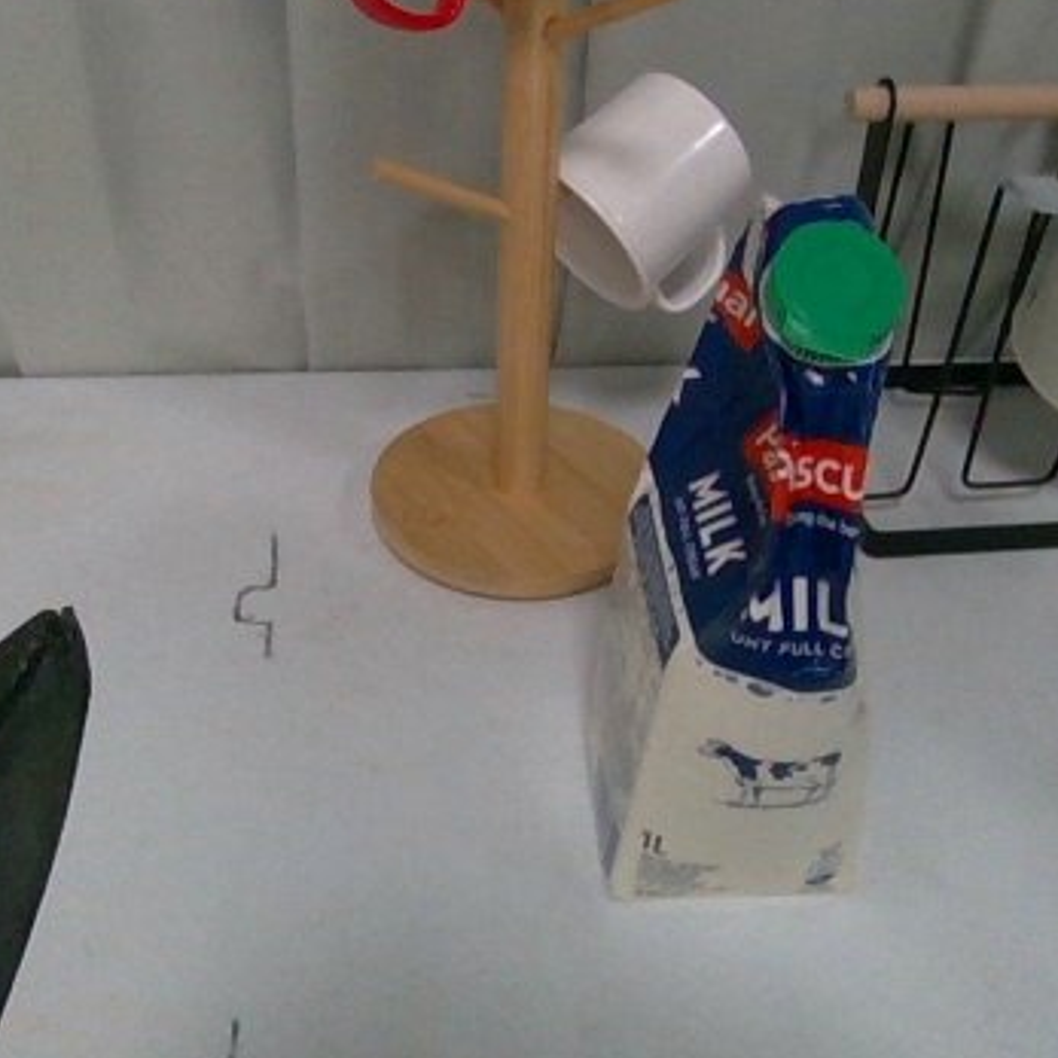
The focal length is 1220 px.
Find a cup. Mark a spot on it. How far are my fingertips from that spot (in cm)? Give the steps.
Where the fingertips would meet: pixel (558, 621), depth ≈ 10.2 cm
Cup: pixel (650, 166), depth ≈ 44.8 cm
Ahead = object depth − fingertip depth = 44.8 − 10.2 = 34.6 cm
Right of the fingertips ≈ 6.4 cm
Down from the fingertips ≈ -9.5 cm
Distance = √(ahead² + right² + down²) = √(34.6² + 6.4² + (-9.5)²) = 36.4 cm
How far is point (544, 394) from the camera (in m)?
0.49
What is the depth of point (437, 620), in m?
0.47
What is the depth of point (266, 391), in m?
0.61
